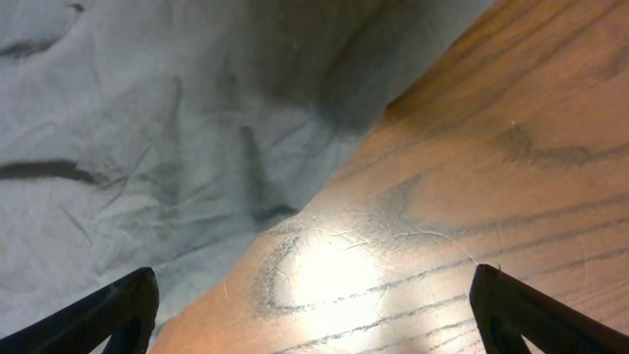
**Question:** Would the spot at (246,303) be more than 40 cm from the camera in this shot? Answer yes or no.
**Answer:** No.

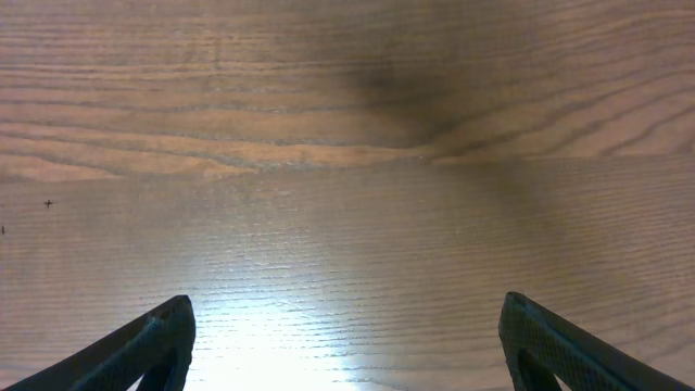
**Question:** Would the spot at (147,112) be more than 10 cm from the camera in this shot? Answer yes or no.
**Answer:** Yes.

